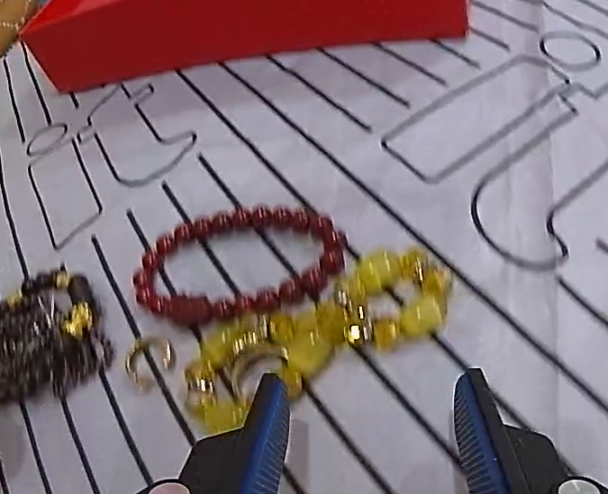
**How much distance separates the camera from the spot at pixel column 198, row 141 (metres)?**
0.234 m or so.

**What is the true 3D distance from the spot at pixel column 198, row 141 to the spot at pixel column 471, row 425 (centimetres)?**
Around 17.4 cm, point to point.

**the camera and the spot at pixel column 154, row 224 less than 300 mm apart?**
Yes.

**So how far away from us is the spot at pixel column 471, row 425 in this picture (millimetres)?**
98 mm from the camera.

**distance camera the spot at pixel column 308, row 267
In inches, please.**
7.0 in or so.

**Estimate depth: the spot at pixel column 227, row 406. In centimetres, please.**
It's about 15.3 cm away.

